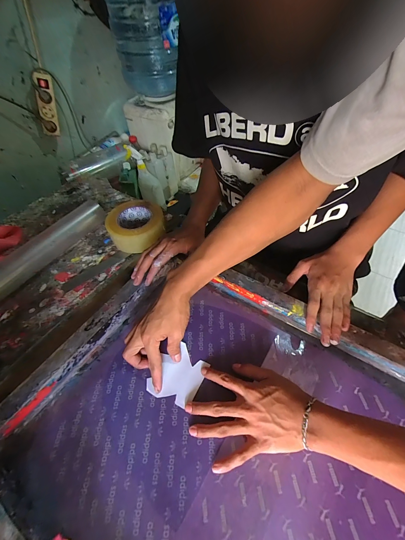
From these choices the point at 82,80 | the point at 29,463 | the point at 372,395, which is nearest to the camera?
the point at 29,463

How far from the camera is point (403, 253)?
3.893ft

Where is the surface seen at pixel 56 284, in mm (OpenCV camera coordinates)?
(-297, 29, 481)

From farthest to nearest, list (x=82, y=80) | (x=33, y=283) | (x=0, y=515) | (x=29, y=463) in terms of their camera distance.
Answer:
1. (x=82, y=80)
2. (x=33, y=283)
3. (x=29, y=463)
4. (x=0, y=515)

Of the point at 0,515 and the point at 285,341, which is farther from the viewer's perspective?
the point at 285,341

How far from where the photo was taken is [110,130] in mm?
947

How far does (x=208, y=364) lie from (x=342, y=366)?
21.5 centimetres

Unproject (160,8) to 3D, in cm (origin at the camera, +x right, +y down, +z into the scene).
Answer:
(-11.4, -71.6, 64.8)

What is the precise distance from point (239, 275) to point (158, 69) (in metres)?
0.780

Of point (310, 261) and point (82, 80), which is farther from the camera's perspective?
point (82, 80)

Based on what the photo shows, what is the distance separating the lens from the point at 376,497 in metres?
0.283

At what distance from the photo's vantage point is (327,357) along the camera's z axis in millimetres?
386

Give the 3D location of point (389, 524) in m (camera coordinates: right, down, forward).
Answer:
(0.214, 0.291, 0.270)

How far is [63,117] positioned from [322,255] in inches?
35.10

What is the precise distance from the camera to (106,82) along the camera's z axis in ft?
2.670

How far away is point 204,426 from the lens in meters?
0.323

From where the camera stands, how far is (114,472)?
0.304 m

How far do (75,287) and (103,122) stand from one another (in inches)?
29.64

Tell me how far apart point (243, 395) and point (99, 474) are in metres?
0.211

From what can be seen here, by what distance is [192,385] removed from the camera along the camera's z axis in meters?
0.368

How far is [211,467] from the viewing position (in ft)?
1.003

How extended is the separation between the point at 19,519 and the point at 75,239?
0.452 meters
